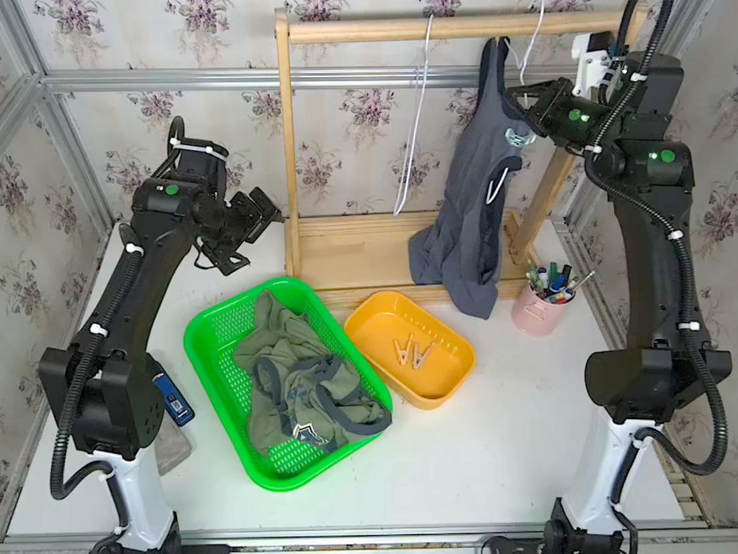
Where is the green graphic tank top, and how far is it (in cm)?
(300, 391), 83.5 cm
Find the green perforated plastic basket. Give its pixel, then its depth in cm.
(213, 340), 98.1 cm
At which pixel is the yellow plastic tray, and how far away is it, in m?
(412, 353), 0.979 m
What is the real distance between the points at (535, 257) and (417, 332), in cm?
33.1
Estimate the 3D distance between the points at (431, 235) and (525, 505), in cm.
58.3
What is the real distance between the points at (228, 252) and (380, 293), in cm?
38.3
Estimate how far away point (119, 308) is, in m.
0.504
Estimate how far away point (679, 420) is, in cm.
93.2
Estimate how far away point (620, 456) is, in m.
0.588
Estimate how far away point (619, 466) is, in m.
0.593
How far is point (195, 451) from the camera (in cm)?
87.5
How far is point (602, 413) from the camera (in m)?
0.578
